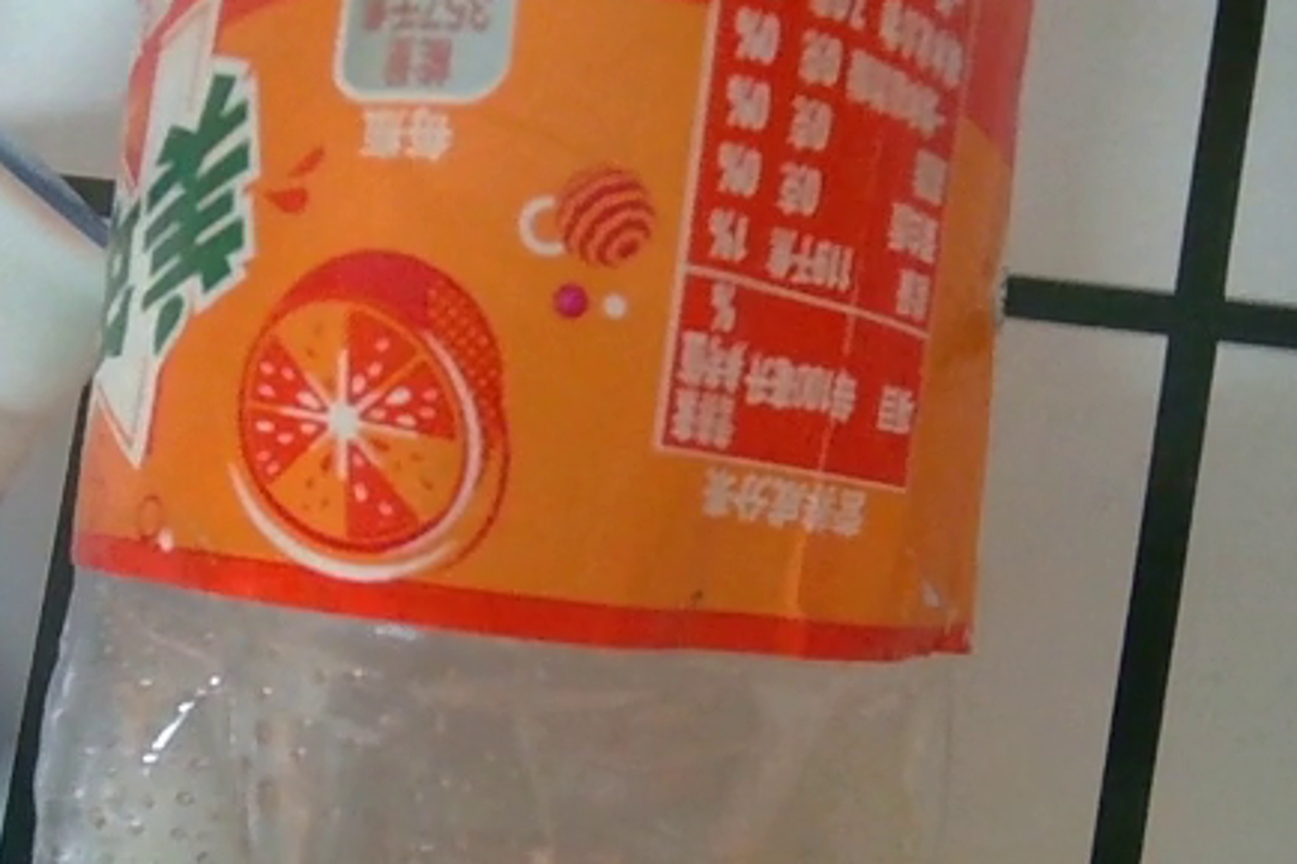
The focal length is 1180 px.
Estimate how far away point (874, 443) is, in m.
0.065
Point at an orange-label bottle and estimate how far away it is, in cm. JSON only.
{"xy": [560, 222], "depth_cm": 5.8}
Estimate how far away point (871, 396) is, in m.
0.065
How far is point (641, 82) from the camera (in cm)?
5.7
